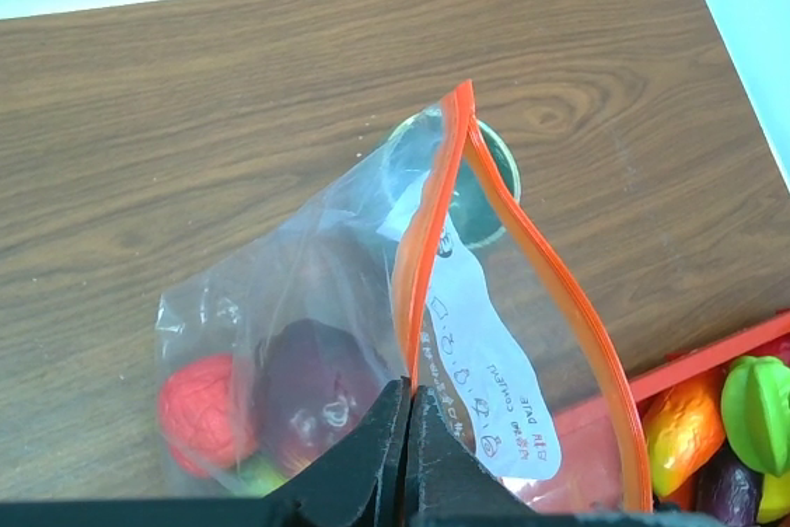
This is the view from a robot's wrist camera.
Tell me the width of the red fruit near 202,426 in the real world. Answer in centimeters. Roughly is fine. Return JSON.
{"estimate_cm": 4}
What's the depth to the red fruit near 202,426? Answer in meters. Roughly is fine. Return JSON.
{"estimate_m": 0.29}
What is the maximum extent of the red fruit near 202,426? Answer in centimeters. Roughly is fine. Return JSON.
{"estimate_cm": 6}
